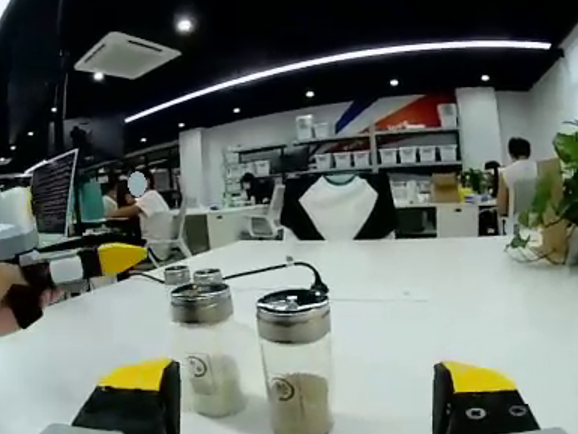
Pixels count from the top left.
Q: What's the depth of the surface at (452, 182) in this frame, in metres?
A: 2.536 metres
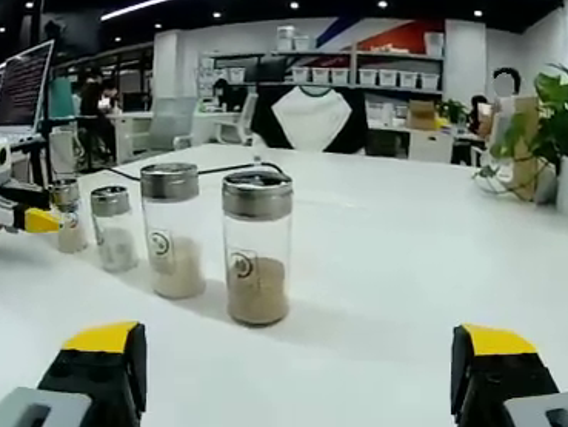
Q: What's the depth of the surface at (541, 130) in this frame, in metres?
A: 0.524 metres
